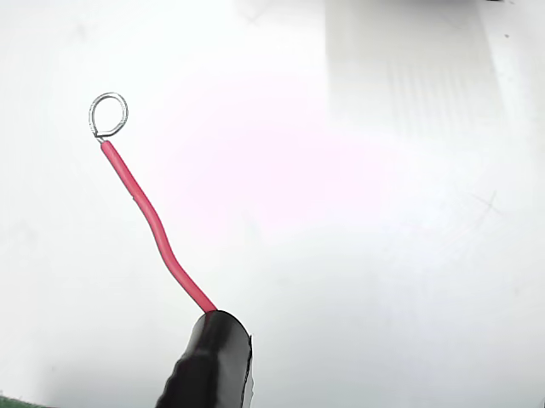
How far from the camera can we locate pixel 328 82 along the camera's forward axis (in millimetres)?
293

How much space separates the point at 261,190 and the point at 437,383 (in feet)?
0.40

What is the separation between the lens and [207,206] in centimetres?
27.7

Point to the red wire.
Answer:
(158,229)

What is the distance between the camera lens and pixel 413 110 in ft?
0.93

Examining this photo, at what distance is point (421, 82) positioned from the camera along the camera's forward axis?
29.1cm

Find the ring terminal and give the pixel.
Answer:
[107, 114]

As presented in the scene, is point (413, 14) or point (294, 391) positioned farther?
point (413, 14)

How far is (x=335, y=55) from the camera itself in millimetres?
303

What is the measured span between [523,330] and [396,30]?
0.578ft

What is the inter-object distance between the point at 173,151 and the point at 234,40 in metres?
0.07

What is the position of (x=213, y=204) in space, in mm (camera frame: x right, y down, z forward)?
(-35, -1, 277)

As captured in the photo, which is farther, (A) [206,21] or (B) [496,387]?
(A) [206,21]

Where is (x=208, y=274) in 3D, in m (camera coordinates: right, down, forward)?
(-0.036, 0.031, 0.263)

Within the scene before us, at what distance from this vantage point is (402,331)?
9.67 inches

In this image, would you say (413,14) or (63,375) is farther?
(413,14)

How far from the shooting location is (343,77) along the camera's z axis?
294mm

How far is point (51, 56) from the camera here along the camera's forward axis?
330 mm

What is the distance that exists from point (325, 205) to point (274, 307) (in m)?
0.05
